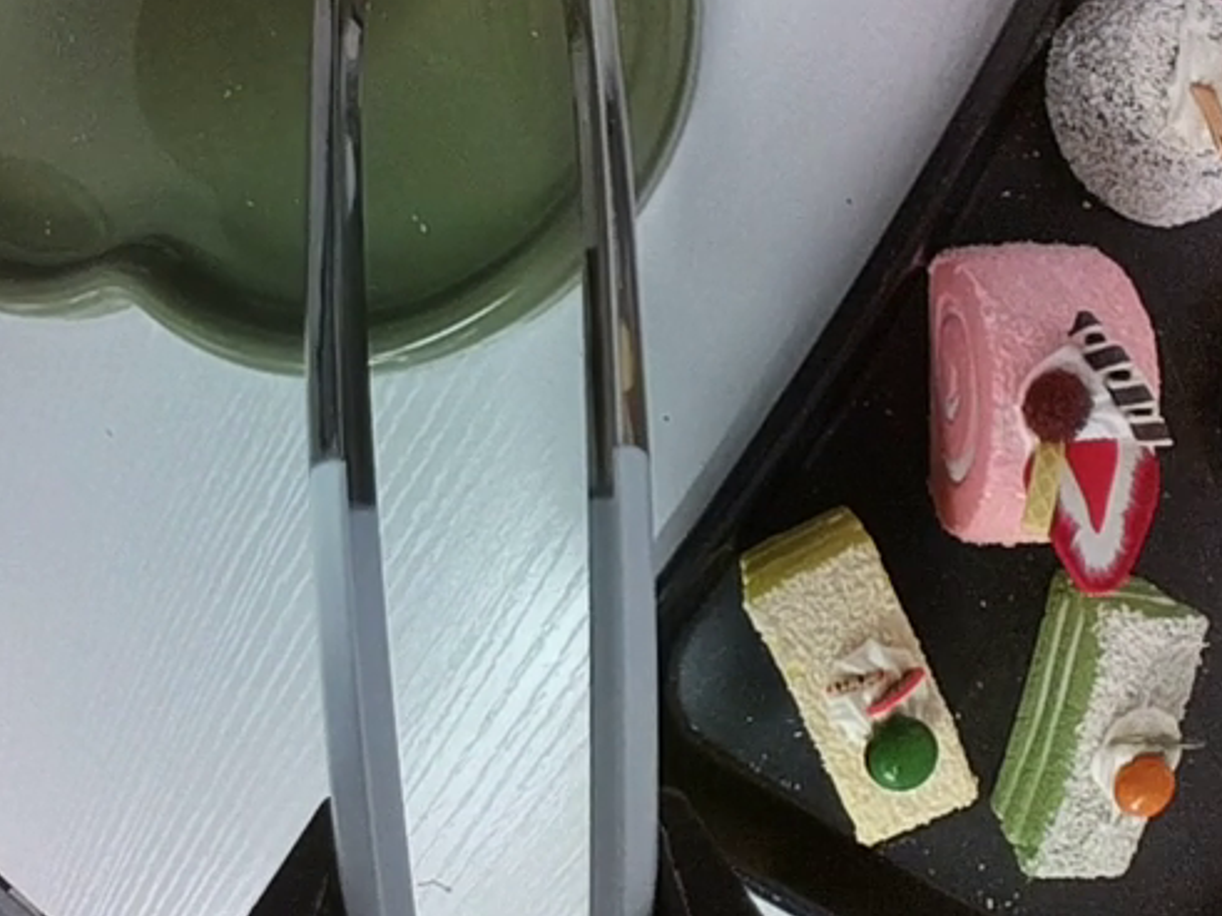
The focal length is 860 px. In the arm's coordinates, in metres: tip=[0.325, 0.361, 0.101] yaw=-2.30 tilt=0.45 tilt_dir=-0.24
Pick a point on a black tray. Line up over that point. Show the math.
Black tray: pixel (1166, 914)
Spot straight below the gripper: (504, 836)
Gap right in the picture ≈ 0.170 m
Gap up in the picture ≈ -0.105 m
Picture right, in the arm's axes = (cos(yaw), sin(yaw)) = (cos(-2.30), sin(-2.30)) = (-0.666, -0.746)
Picture up, in the arm's axes = (-sin(yaw), cos(yaw)) = (0.746, -0.666)
Move = gap right × picture right + gap up × picture up = 0.170 × (-0.666, -0.746) + (-0.105) × (0.746, -0.666) = (-0.192, -0.057) m
Goal = tip + move = (0.325, 0.361) + (-0.192, -0.057) = (0.133, 0.304) m
Length of the move = √((-0.192)² + (-0.057)²) = 0.200 m
Lined up to begin with (within 0.02 m)? 0.200 ≥ 0.02, so no
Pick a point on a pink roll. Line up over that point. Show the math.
Pink roll: pixel (1006, 299)
Spot straight below the gripper: (504, 836)
Gap right in the picture ≈ 0.076 m
Gap up in the picture ≈ 0.065 m
Picture right, in the arm's axes = (cos(yaw), sin(yaw)) = (cos(-2.30), sin(-2.30)) = (-0.666, -0.746)
Picture up, in the arm's axes = (-sin(yaw), cos(yaw)) = (0.746, -0.666)
Move = gap right × picture right + gap up × picture up = 0.076 × (-0.666, -0.746) + 0.065 × (0.746, -0.666) = (-0.002, -0.100) m
Goal = tip + move = (0.325, 0.361) + (-0.002, -0.100) = (0.323, 0.261) m
Length of the move = √((-0.002)² + (-0.100)²) = 0.100 m
Lined up to begin with (within 0.02 m)? 0.100 ≥ 0.02, so no
